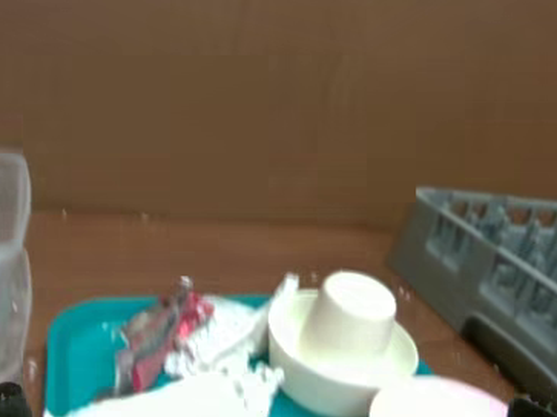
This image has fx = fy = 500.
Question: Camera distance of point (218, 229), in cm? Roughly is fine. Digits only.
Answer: 64

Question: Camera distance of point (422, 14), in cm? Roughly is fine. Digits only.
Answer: 64

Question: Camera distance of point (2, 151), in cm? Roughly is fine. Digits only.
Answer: 54

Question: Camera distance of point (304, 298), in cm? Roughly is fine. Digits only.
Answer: 43

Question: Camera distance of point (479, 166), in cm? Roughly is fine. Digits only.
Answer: 79

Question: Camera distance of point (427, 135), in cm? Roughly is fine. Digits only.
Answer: 73

